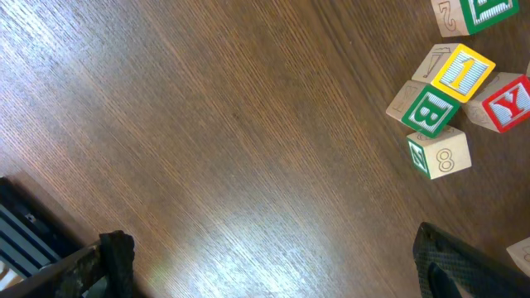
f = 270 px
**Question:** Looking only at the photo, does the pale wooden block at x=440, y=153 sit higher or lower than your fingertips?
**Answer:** higher

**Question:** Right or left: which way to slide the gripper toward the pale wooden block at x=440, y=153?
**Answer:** right

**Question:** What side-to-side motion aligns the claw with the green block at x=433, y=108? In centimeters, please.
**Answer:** right 11.9 centimeters

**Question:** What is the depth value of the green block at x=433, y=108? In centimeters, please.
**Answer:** roughly 18.8 centimeters

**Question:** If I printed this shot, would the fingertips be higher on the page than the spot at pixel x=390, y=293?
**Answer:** yes

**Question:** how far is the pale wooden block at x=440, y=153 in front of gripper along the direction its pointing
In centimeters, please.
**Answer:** roughly 10.6 centimeters

